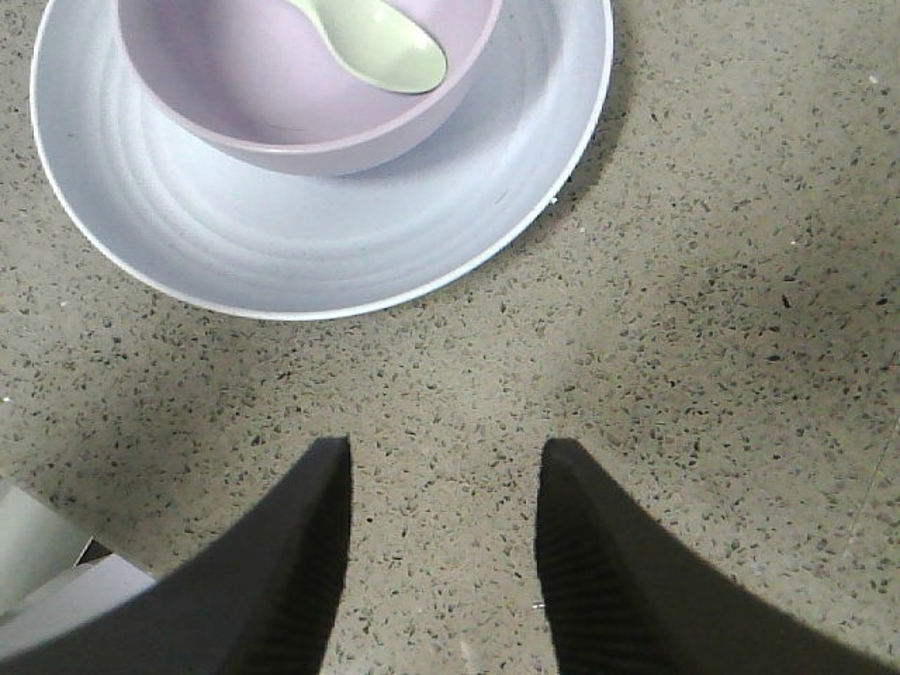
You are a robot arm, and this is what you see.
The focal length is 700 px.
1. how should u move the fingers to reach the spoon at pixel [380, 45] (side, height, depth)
Left: 3 cm, up: 7 cm, forward: 20 cm.
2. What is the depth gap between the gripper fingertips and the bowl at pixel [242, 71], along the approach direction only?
Approx. 20 cm.
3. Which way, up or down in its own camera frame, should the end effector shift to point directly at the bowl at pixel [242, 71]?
Up.
